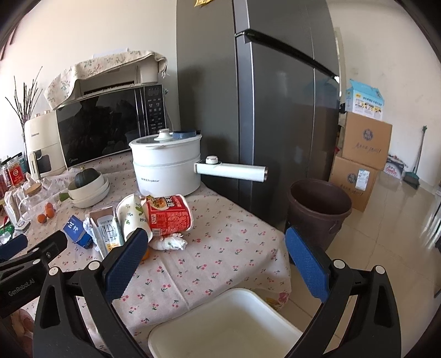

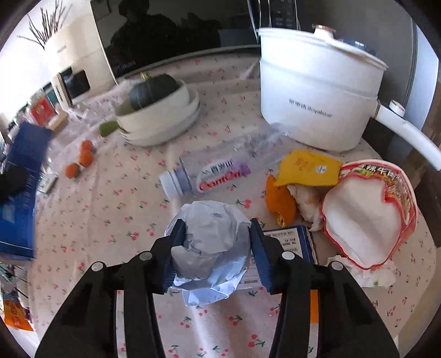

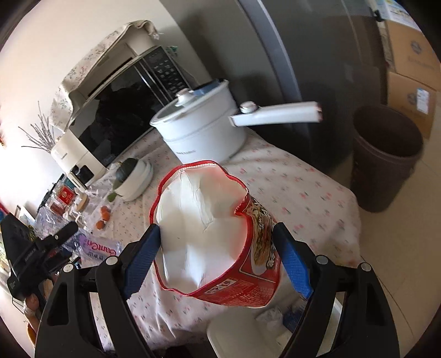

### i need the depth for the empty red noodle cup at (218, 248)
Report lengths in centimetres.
8.6 cm.

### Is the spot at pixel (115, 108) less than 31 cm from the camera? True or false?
False.

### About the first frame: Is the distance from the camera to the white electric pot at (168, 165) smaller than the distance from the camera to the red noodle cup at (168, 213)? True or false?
False.

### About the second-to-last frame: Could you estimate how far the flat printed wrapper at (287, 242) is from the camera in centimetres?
14.4 cm.

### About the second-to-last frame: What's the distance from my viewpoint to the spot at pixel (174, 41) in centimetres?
25.9 cm.

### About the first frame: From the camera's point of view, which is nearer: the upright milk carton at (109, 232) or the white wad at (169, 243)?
The upright milk carton.

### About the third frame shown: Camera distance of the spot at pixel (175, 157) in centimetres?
59.9 cm.

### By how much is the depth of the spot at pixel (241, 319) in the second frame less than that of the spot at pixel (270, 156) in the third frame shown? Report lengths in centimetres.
26.5 cm.

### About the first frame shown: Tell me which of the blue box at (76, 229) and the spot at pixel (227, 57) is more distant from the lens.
The spot at pixel (227, 57).

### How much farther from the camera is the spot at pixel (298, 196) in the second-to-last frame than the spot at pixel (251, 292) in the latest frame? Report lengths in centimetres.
5.9 cm.

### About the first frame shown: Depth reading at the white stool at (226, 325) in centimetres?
34.1 cm.

